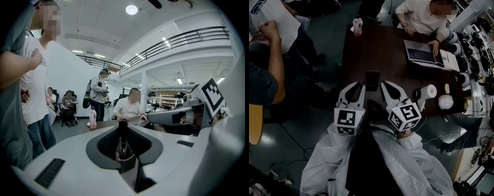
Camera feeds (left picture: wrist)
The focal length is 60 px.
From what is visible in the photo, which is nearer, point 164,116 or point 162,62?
point 164,116

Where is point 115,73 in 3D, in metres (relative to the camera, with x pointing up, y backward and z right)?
(1.878, -4.333, -0.526)

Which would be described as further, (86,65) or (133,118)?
(86,65)

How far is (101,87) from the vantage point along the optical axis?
125.6 cm

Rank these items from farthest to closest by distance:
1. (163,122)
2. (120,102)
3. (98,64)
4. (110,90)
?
(110,90)
(98,64)
(120,102)
(163,122)

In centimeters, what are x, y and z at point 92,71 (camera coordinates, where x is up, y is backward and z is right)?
(109.4, -217.7, -125.7)

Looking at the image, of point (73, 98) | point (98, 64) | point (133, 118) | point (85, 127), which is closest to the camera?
point (85, 127)

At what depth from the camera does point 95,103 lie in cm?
132.4

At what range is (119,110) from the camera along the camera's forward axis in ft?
3.386

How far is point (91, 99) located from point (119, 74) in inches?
149.24

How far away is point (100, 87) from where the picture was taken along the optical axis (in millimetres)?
1241

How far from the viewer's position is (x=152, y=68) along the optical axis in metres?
2.187

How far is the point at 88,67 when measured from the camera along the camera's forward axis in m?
2.038

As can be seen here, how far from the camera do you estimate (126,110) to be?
1022 mm

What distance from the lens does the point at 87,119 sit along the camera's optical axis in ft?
6.843

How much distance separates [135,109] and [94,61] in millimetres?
4282

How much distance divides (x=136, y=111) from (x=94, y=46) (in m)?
6.095

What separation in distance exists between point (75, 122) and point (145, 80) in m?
3.321

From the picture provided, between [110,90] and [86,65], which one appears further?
[110,90]

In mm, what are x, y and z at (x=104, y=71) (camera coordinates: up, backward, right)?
(692, -1438, -487)

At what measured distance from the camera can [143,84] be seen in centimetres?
257.2

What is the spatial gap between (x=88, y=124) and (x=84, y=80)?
6.846 feet

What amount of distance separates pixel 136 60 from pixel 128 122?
3889 mm
